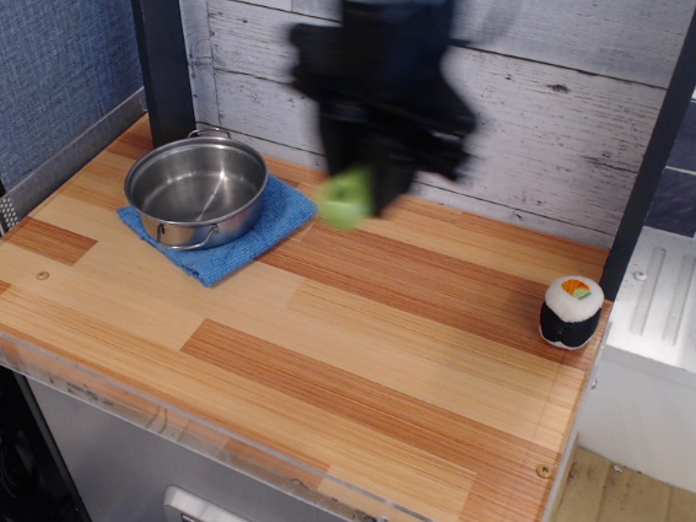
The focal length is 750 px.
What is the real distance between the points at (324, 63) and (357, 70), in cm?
2.4
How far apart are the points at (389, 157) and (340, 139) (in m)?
0.04
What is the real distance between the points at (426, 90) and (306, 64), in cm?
6.8
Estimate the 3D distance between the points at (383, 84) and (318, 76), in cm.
5.5
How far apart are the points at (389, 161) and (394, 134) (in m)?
0.01
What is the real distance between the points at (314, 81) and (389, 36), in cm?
6.6
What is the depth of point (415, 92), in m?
0.30
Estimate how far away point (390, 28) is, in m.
0.28
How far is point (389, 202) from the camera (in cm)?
34.3
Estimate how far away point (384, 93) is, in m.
0.30
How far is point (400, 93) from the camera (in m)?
0.30
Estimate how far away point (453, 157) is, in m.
0.30
